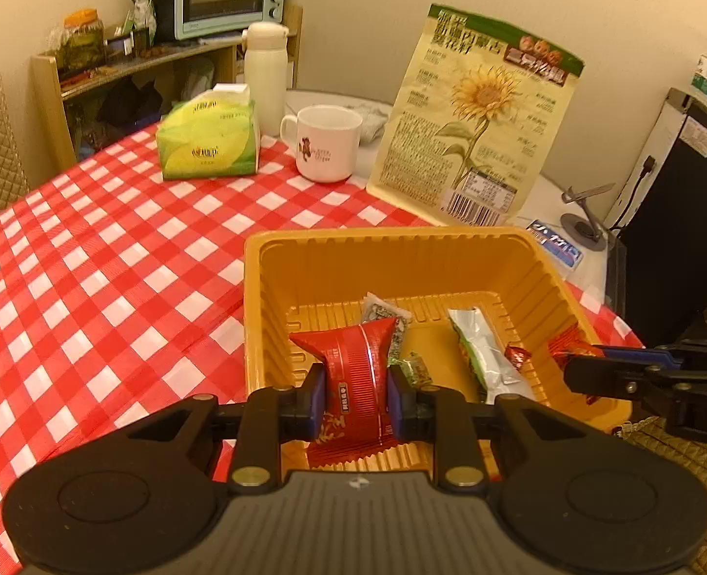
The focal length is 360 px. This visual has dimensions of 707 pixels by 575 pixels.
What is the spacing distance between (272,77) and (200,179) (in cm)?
19.5

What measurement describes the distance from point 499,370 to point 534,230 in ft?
0.746

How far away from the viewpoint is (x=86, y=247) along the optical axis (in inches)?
13.52

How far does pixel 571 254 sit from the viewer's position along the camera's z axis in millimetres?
400

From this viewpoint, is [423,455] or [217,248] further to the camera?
[217,248]

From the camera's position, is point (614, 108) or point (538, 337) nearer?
point (538, 337)

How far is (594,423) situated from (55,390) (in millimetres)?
436

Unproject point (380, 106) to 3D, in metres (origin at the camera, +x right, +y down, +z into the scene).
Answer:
(0.055, -0.378, 0.696)

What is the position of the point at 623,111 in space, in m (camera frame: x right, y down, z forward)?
(0.732, -0.477, 0.699)

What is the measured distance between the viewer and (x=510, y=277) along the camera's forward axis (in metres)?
0.354

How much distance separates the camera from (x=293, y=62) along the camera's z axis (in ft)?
3.981

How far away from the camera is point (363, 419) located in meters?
0.139

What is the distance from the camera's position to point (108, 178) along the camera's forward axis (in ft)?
1.450

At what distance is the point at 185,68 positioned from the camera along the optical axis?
1.091 metres

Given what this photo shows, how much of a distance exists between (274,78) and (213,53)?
78.1 centimetres

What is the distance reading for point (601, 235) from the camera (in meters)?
0.503

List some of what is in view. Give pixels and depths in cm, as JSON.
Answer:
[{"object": "large red snack packet", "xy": [356, 365], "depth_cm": 14.8}, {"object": "white mug", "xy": [326, 143], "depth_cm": 42.3}, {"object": "green tissue pack", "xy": [207, 138], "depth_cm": 41.0}, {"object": "white flask", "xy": [265, 72], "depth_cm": 47.3}, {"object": "orange plastic tray", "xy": [417, 253], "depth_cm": 32.7}, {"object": "small red candy", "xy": [517, 356], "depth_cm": 29.4}]

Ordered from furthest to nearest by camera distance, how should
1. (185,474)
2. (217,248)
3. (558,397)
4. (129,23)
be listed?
(129,23) > (217,248) > (558,397) > (185,474)
